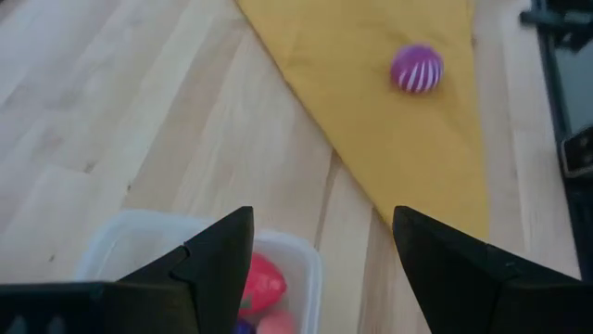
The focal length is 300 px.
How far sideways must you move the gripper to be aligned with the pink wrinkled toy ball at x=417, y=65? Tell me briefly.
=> 113 millimeters right.
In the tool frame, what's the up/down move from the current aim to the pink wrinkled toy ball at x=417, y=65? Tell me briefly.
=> Just 51 millimeters up.
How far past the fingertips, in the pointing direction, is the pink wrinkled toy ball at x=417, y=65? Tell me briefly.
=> It's 235 millimeters.
